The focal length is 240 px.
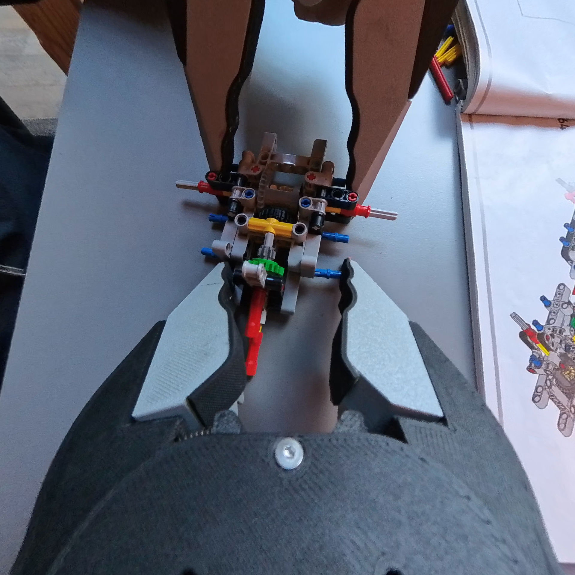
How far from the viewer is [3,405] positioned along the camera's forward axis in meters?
0.137

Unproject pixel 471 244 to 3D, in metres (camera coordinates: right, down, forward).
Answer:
(0.116, -0.027, 0.152)

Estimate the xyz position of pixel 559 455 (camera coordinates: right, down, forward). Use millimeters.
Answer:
(144, 89, 127)

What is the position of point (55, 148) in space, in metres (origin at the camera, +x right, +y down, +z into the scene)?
(-0.165, -0.099, 0.172)

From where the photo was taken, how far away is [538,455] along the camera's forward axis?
127 millimetres

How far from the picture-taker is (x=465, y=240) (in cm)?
15.6

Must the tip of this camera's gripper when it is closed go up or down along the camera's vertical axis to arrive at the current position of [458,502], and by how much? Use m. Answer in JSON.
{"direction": "down", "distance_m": 0.053}

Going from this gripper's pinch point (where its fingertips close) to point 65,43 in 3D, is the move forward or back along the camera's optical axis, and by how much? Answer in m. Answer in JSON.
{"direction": "forward", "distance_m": 0.537}

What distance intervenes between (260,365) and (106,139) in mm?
192

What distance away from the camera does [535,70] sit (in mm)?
162

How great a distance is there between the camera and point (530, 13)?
17.8cm

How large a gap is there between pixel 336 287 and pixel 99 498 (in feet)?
0.426

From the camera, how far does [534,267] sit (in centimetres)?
14.7

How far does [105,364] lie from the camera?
142 millimetres

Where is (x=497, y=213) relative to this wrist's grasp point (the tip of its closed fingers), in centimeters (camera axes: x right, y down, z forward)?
(13.5, -3.3, 0.2)

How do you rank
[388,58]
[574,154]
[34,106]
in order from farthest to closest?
1. [34,106]
2. [574,154]
3. [388,58]

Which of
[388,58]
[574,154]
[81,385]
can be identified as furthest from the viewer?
[574,154]

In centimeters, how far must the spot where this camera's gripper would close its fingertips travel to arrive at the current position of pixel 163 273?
7.8

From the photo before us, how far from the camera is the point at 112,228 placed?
0.159 meters

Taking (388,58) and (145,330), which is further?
(145,330)

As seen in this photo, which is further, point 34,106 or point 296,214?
point 34,106

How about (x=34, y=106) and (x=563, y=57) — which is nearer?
(x=563, y=57)

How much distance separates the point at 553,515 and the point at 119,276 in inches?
10.71

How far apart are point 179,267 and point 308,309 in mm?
86

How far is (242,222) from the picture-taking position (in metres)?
0.136

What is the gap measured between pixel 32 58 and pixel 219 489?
188.1cm

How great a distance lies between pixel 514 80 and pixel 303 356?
0.729ft
